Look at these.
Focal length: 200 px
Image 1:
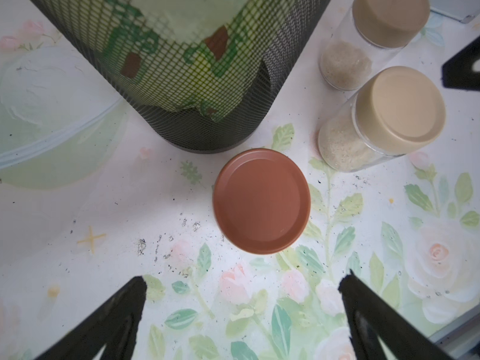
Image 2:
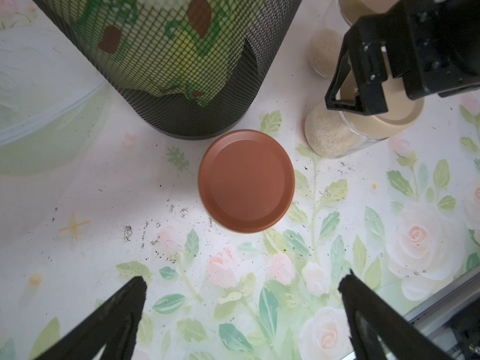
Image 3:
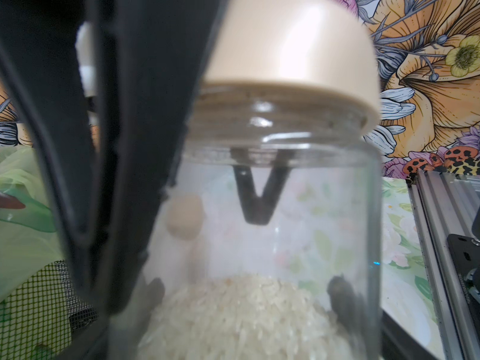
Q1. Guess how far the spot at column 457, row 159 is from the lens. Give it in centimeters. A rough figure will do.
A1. 45 centimeters

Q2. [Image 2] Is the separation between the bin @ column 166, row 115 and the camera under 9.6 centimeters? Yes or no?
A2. No

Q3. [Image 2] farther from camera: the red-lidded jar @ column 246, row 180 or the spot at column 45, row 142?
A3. The spot at column 45, row 142

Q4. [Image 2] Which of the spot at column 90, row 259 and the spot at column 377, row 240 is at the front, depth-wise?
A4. The spot at column 90, row 259

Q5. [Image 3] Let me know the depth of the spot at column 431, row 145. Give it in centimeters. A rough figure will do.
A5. 46 centimeters

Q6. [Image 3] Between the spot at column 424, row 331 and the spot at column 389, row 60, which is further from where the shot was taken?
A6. The spot at column 389, row 60

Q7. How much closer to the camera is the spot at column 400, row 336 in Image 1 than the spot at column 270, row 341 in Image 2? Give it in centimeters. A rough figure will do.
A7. 19 centimeters

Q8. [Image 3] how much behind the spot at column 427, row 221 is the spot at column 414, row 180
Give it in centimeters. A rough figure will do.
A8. 11 centimeters

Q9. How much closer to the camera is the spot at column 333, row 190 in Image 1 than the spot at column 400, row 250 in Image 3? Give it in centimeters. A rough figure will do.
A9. 6 centimeters

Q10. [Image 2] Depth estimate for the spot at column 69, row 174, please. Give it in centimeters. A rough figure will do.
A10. 26 centimeters

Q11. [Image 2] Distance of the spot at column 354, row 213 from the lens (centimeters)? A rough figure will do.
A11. 29 centimeters

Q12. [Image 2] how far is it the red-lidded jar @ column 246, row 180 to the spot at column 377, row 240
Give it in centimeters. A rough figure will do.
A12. 25 centimeters

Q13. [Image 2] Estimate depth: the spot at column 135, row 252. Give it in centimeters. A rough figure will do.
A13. 25 centimeters

